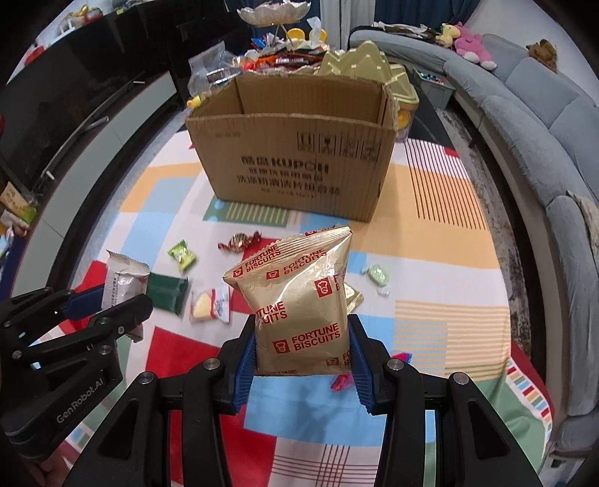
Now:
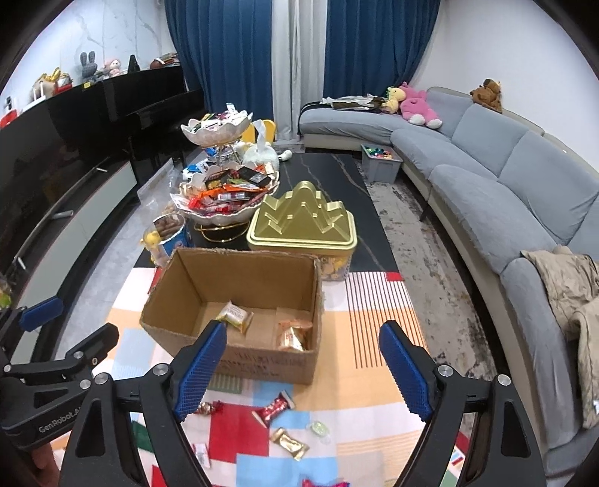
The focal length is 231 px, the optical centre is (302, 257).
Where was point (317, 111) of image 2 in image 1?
[368, 32]
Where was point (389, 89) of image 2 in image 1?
[444, 25]
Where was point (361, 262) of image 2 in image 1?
[419, 134]
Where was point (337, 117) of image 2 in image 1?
[389, 38]
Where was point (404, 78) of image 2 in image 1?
[459, 18]
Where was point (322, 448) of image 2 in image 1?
[378, 301]
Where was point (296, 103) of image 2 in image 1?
[346, 25]
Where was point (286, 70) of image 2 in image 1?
out of view
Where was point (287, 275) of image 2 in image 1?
[352, 102]
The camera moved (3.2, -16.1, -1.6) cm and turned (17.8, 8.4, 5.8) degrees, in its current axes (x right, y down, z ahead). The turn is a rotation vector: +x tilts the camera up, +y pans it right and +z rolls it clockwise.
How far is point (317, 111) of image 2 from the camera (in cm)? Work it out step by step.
Match in image 1: (368, 32)
Lens distortion: too large to triangulate
Estimated depth ≈ 167.5 cm
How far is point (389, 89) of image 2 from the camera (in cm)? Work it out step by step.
Match in image 1: (444, 25)
Lens distortion: too large to triangulate
Estimated depth ≈ 184.0 cm
